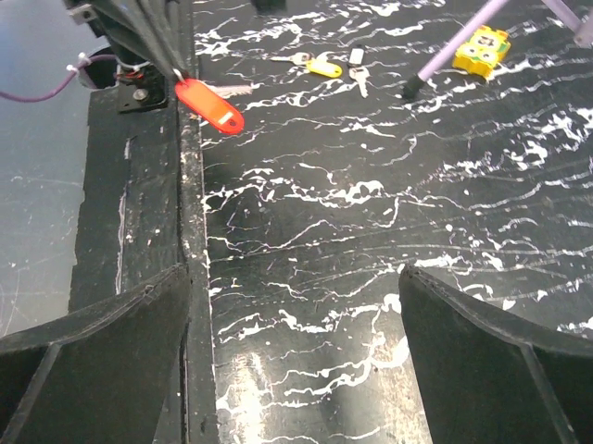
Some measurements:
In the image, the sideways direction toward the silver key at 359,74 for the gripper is right.
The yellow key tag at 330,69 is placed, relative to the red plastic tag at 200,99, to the right in this shot.
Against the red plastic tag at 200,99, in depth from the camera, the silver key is farther.
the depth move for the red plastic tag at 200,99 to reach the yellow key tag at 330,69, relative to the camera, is farther
